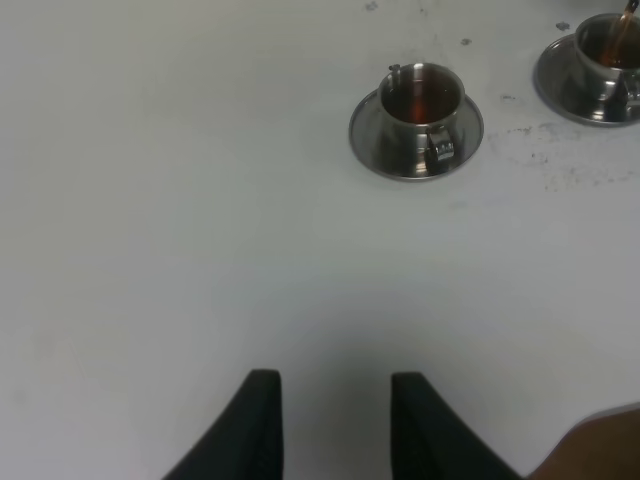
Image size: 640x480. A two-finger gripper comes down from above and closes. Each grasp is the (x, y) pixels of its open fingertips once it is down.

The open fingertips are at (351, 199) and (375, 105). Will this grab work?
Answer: No

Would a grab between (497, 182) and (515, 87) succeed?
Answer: No

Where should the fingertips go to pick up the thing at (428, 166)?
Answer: [[355, 132], [476, 159]]

